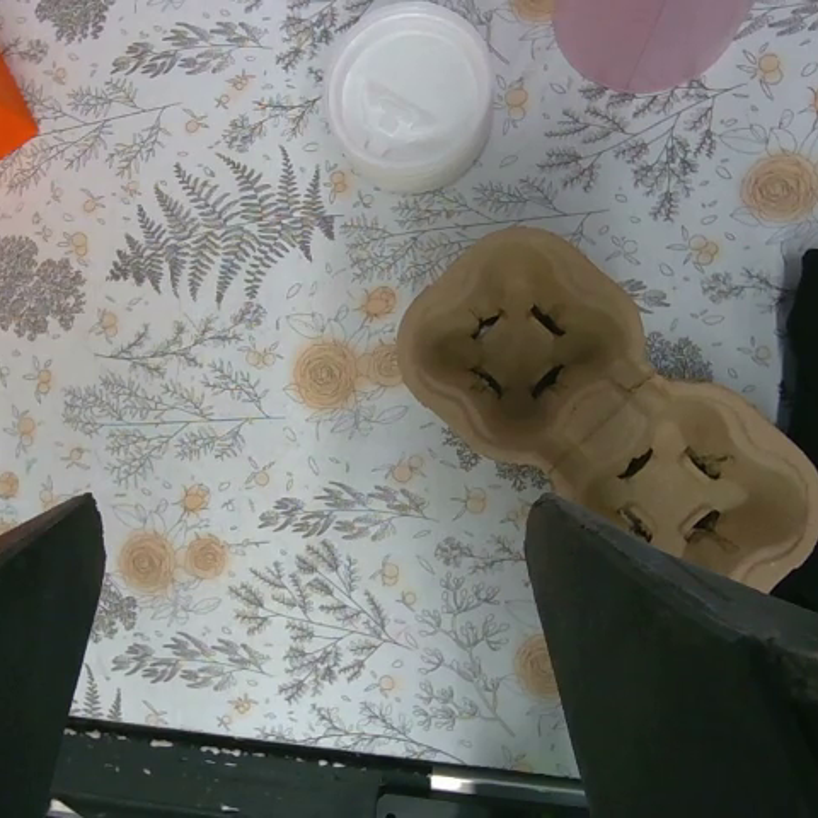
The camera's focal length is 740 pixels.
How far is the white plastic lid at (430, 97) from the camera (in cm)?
41.2
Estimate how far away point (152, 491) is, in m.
0.49
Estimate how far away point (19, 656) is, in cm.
10.7
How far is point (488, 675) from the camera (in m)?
0.44
